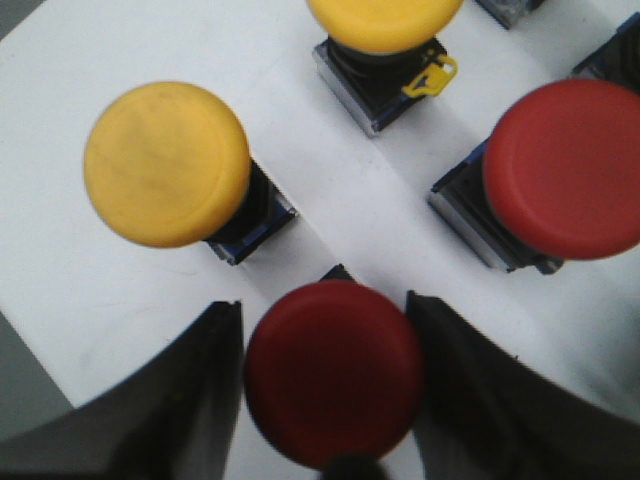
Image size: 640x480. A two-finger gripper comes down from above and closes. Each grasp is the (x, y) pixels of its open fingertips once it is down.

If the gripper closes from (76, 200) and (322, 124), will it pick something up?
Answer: Yes

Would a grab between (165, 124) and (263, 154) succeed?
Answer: No

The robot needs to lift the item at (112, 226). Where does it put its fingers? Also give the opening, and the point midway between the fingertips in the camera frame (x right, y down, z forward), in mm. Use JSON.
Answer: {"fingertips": [[151, 281], [258, 90]], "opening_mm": 61, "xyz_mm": [-32, -9, 138]}

